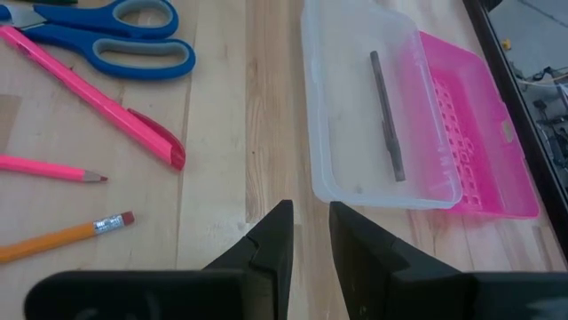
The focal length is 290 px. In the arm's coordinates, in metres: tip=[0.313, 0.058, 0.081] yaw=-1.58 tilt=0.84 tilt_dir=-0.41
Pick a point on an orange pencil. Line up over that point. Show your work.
Orange pencil: at (50, 241)
Spot straight below the gripper: (239, 241)
Gap right in the image ≈ -0.103 m
Gap up in the image ≈ -0.007 m
Image right, in the arm's axes = (cos(yaw), sin(yaw)) = (cos(-1.58), sin(-1.58)) = (-0.009, -1.000)
Image up, in the arm's axes = (-sin(yaw), cos(yaw)) = (1.000, -0.009)
Move = gap right * image right + gap up * image up = -0.103 * (-0.009, -1.000) + (-0.007) * (1.000, -0.009) = (-0.006, 0.103) m
Target = tip + move = (0.313, 0.058) + (-0.006, 0.103) = (0.307, 0.161) m
Distance to move = sqrt((-0.006)^2 + 0.103^2) = 0.103 m
Lined up before the move (within 0.02 m)? 0.103 >= 0.02, so no
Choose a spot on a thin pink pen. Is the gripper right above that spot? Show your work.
Thin pink pen: at (135, 124)
Spot straight below the gripper: (239, 241)
Gap right in the image ≈ -0.076 m
Gap up in the image ≈ 0.067 m
Image right, in the arm's axes = (cos(yaw), sin(yaw)) = (cos(-1.58), sin(-1.58)) = (-0.009, -1.000)
Image up, in the arm's axes = (-sin(yaw), cos(yaw)) = (1.000, -0.009)
Move = gap right * image right + gap up * image up = -0.076 * (-0.009, -1.000) + 0.067 * (1.000, -0.009) = (0.068, 0.075) m
Target = tip + move = (0.313, 0.058) + (0.068, 0.075) = (0.381, 0.133) m
Distance to move = sqrt(0.068^2 + 0.075^2) = 0.101 m
Lined up (within 0.02 m)? 0.101 >= 0.02, so no
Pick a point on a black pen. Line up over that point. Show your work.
Black pen: at (391, 140)
Spot straight below the gripper: (239, 241)
Gap right in the image ≈ 0.143 m
Gap up in the image ≈ 0.102 m
Image right, in the arm's axes = (cos(yaw), sin(yaw)) = (cos(-1.58), sin(-1.58)) = (-0.009, -1.000)
Image up, in the arm's axes = (-sin(yaw), cos(yaw)) = (1.000, -0.009)
Move = gap right * image right + gap up * image up = 0.143 * (-0.009, -1.000) + 0.102 * (1.000, -0.009) = (0.101, -0.144) m
Target = tip + move = (0.313, 0.058) + (0.101, -0.144) = (0.414, -0.086) m
Distance to move = sqrt(0.101^2 + (-0.144)^2) = 0.176 m
Lined up before the move (within 0.02 m)? 0.176 >= 0.02, so no
